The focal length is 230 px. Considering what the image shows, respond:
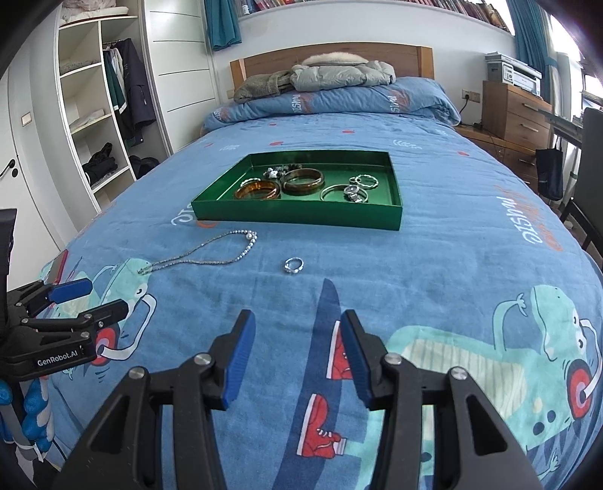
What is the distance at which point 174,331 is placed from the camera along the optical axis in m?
0.20

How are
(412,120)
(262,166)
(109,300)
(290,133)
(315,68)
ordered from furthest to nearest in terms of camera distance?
1. (315,68)
2. (412,120)
3. (290,133)
4. (262,166)
5. (109,300)

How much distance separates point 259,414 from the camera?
13.8 centimetres

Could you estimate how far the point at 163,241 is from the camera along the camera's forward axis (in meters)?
0.32

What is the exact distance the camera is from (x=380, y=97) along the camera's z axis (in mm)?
990

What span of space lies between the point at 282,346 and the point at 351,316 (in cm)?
9.0

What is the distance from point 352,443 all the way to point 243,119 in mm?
1508

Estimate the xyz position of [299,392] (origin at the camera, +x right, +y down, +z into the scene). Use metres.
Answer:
(0.000, 0.102, 0.148)

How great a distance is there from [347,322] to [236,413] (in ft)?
0.38

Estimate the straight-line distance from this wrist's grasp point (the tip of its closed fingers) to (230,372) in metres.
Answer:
0.06

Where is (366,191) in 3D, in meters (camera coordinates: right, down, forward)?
(0.107, -0.098, 0.344)

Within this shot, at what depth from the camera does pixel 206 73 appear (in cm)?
140.1

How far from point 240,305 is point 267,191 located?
0.743 feet

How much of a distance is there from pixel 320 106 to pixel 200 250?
45.72 inches

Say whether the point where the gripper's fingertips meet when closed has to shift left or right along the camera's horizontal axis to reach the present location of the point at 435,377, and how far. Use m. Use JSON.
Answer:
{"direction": "right", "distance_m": 0.051}

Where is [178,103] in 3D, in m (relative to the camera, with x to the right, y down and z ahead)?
(-0.869, -1.087, 1.239)

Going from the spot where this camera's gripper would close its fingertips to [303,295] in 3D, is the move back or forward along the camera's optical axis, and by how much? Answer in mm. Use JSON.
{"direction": "forward", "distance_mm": 80}

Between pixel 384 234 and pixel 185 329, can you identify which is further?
pixel 384 234

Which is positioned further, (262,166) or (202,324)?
(262,166)

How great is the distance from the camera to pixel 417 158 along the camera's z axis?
1.525ft

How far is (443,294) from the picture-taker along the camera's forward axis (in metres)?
0.19

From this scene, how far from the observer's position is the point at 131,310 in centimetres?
22.8

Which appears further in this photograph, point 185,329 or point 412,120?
point 412,120

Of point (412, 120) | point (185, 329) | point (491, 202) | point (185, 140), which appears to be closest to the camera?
point (185, 329)

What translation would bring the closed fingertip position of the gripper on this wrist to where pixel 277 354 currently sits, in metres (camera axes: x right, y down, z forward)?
(-0.018, 0.044, 0.043)

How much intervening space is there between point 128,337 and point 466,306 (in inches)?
14.06

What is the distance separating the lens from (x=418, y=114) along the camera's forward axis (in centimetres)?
98.1
